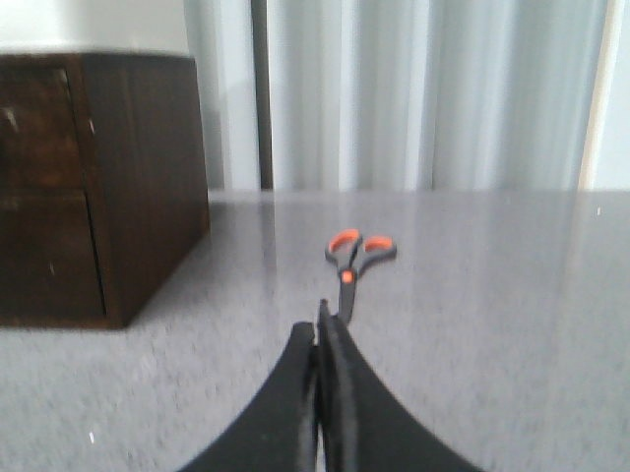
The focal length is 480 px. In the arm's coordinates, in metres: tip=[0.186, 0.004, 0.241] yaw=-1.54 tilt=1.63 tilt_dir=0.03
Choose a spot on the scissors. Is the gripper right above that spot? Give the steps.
Scissors: pixel (352, 257)
Where the gripper would land: below the picture
Offset right in the picture ≈ 0.032 m
Offset up in the picture ≈ 0.389 m
Picture right, in the arm's axes = (cos(yaw), sin(yaw)) = (cos(-1.54), sin(-1.54)) = (0.031, -1.000)
Picture up, in the arm's axes = (-sin(yaw), cos(yaw)) = (1.000, 0.031)
Move = offset right × picture right + offset up × picture up = 0.032 × (0.031, -1.000) + 0.389 × (1.000, 0.031) = (0.390, -0.020) m
New position = tip + move = (0.186, 0.004) + (0.390, -0.020) = (0.576, -0.016) m
Length of the move = √(0.390² + (-0.020)²) = 0.391 m
Lined up (within 0.02 m)? 0.391 ≥ 0.02, so no
